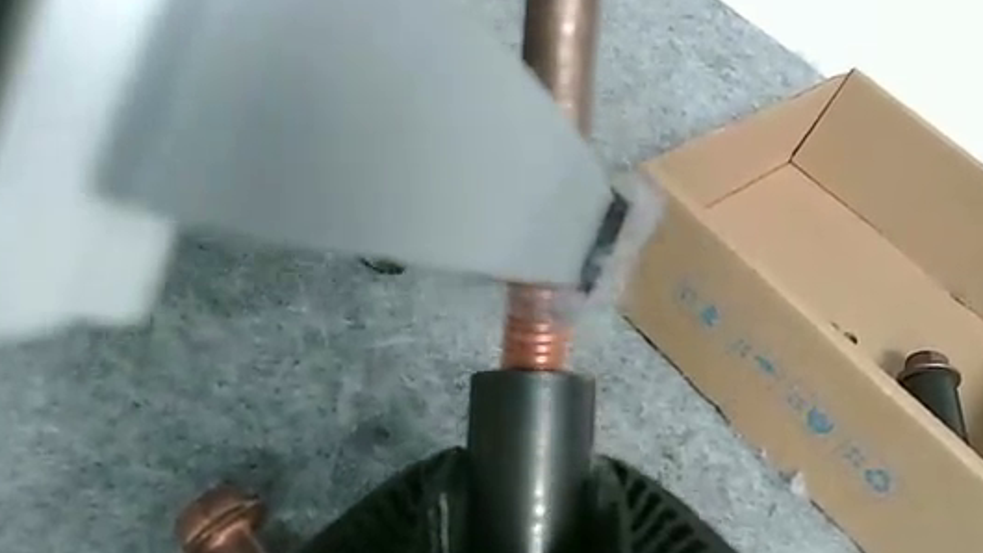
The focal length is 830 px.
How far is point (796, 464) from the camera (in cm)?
25.0
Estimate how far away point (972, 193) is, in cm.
32.7
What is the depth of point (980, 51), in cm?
40.2
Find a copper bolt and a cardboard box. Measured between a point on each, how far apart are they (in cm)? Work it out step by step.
Copper bolt: pixel (219, 524), depth ≈ 17.7 cm
Cardboard box: pixel (833, 242), depth ≈ 34.4 cm
Difference across the image ≈ 19.6 cm
Depth difference = 34.4 − 17.7 = 16.7 cm
Distance = √(difference across the image² + depth difference²) = √(19.6² + 16.7²) = 25.7 cm
